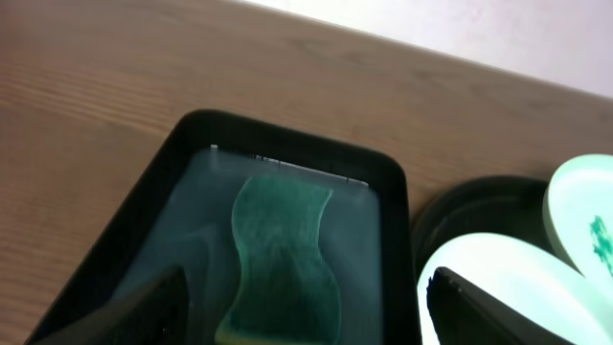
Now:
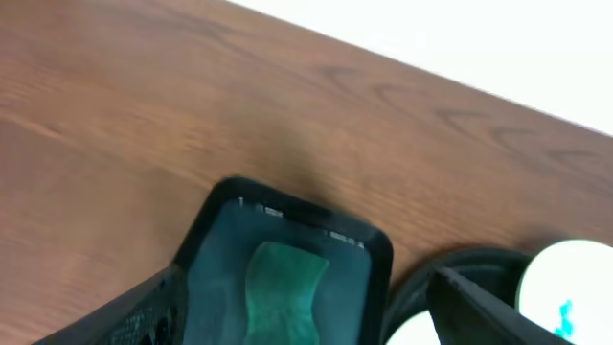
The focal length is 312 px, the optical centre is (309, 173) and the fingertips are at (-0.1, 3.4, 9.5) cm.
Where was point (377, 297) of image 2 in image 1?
[399, 228]
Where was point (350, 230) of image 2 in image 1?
[349, 166]
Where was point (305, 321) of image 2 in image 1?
[314, 259]
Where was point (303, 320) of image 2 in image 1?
[311, 258]
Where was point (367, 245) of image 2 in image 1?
[371, 183]
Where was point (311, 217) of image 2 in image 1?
[301, 156]
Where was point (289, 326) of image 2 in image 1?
[296, 262]
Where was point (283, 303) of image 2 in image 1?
[283, 236]
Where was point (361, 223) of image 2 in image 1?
[362, 150]
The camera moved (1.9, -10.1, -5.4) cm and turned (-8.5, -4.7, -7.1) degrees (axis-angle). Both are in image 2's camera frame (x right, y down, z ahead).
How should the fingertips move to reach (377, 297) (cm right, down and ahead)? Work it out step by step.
In image 1: (399, 228)
Lens distortion: small
Without the rotation = (399, 228) rotated by (8.5, 4.7, 7.1) degrees = (421, 194)
Disparity in y = 194 − 297 = -103 px
Pixels from centre = 194 − 173 = 21 px
Depth = (focal length × move down − pixels from centre × move ahead) ÷ disparity = (312 × (-10.1) − 21 × (-5.4)) ÷ (-103) = (-3151.2 − (-113.4)) ÷ (-103) = -3037.8 ÷ (-103) = 29.5 cm
Right of the camera = (x − centre x) × depth ÷ focal length = (377 − 309) × 29.5 ÷ 312 = 6.4 cm
Down from the camera = (y − centre y) × depth ÷ focal length = (297 − 173) × 29.5 ÷ 312 = 11.7 cm
Offset = (right, down, depth) − fingertips = (6.4, 11.7, 29.5) − (-0.1, 3.4, 9.5) = (6.5, 8.3, 20.0) cm
If I closed now, would that point be between the fingertips? no
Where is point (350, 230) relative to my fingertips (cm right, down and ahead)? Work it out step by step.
In image 1: (349, 166)
Lens distortion: small
Without the rotation = (349, 166) rotated by (8.5, 4.7, 7.1) degrees = (380, 126)
Disparity in y = 126 − 230 = -104 px
Pixels from centre = 126 − 173 = -47 px
Depth = (focal length × move down − pixels from centre × move ahead) ÷ disparity = (312 × (-10.1) − (-47) × (-5.4)) ÷ (-104) = (-3151.2 − 253.8) ÷ (-104) = -3405 ÷ (-104) = 32.7 cm
Right of the camera = (x − centre x) × depth ÷ focal length = (350 − 309) × 32.7 ÷ 312 = 4.3 cm
Down from the camera = (y − centre y) × depth ÷ focal length = (230 − 173) × 32.7 ÷ 312 = 6.0 cm
Offset = (right, down, depth) − fingertips = (4.3, 6.0, 32.7) − (-0.1, 3.4, 9.5) = (4.4, 2.6, 23.2) cm
If I closed now, would that point be between the fingertips? no
